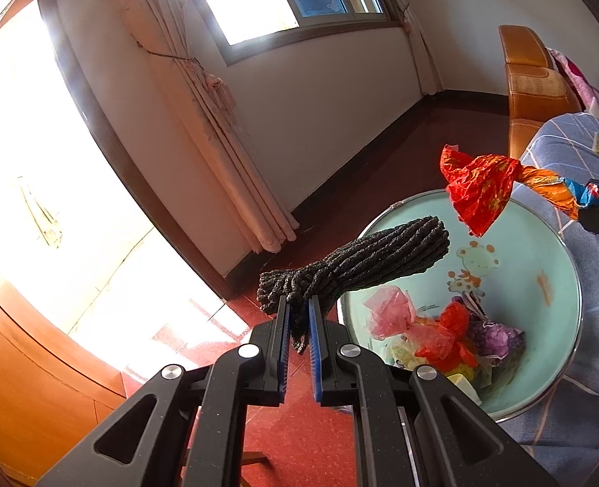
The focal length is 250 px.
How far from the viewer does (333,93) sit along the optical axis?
1168 mm

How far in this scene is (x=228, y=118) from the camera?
0.725 m

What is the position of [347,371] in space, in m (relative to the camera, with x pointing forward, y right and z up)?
(0.072, 0.016, -0.041)

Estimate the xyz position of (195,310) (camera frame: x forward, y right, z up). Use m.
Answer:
(1.163, -0.529, -0.341)

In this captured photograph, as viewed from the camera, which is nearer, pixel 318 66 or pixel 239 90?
pixel 239 90

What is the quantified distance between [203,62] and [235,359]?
0.995 metres

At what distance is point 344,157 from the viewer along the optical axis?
1373mm

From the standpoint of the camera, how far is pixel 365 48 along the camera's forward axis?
1223 millimetres

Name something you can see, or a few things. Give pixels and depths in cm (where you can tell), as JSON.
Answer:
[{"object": "red floor", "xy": [318, 441], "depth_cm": 54.6}, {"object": "pale green bin", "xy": [539, 235]}]

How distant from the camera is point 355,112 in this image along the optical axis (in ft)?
4.340

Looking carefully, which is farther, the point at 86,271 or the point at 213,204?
the point at 86,271

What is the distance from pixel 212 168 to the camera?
80.4 cm

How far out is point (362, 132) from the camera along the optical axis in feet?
4.673

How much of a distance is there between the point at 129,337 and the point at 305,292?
64.31 inches

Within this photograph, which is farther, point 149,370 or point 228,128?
point 149,370

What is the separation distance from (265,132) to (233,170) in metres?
0.297

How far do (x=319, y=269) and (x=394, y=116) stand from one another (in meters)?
1.928

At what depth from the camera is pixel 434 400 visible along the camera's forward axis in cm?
5.0
